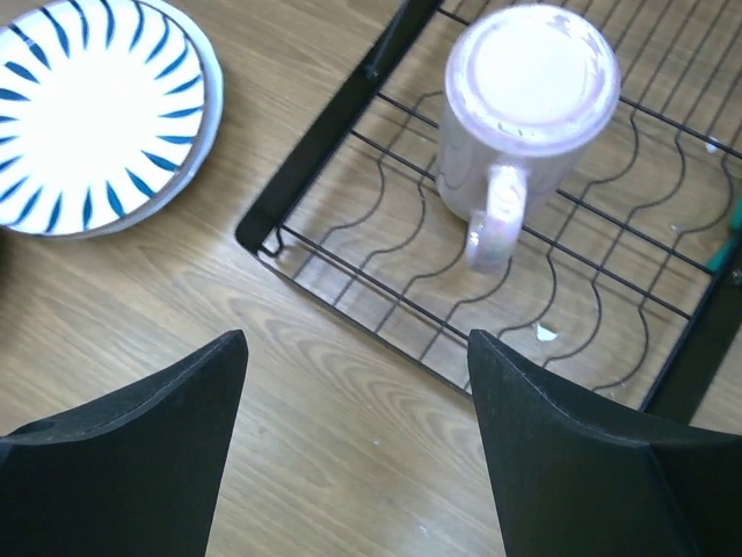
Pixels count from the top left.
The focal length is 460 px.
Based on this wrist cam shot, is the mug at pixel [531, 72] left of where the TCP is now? Nope
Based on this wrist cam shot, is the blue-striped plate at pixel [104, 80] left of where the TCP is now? Yep
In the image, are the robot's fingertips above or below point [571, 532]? Above
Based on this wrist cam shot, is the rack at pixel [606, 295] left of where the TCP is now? Nope
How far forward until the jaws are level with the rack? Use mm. About 125 mm
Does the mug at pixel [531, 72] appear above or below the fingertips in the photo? Above
